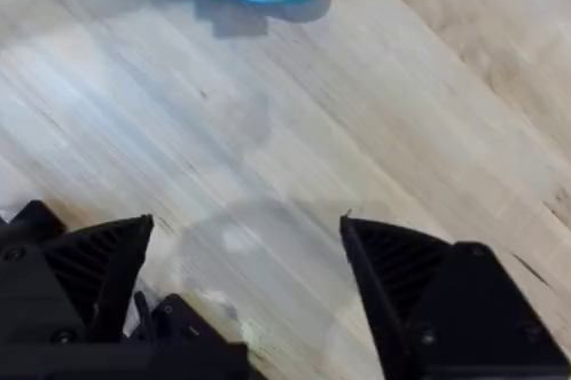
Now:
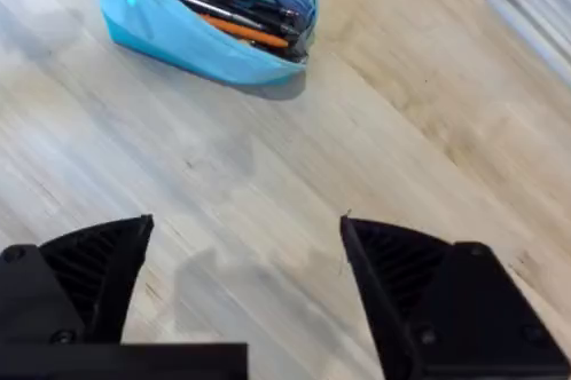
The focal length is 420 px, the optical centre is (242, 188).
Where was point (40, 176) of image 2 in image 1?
[47, 107]
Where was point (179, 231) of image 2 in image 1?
[192, 164]
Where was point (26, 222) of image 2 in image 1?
[36, 156]
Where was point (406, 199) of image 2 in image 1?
[437, 131]
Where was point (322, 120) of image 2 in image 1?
[349, 43]
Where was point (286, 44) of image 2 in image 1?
out of view
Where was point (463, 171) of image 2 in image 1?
[503, 100]
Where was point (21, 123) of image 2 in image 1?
[22, 48]
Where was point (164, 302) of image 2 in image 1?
[178, 237]
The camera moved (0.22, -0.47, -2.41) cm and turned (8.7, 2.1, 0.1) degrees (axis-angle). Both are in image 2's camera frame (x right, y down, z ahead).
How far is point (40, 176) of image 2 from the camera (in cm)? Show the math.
Match in image 1: (47, 107)
Lens distortion: small
Corrected for the turn = (47, 107) rotated by (-8.7, -2.1, -0.1) degrees = (31, 171)
Disparity in x = 31 − 40 = -9 px, too small to triangulate
Depth by eye ≈ 45.9 cm
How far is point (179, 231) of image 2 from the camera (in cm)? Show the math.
Match in image 1: (192, 164)
Lens distortion: small
Corrected for the turn = (192, 164) rotated by (-8.7, -2.1, -0.1) degrees = (176, 228)
Disparity in x = 176 − 179 = -3 px, too small to triangulate
Depth by eye ≈ 45.7 cm
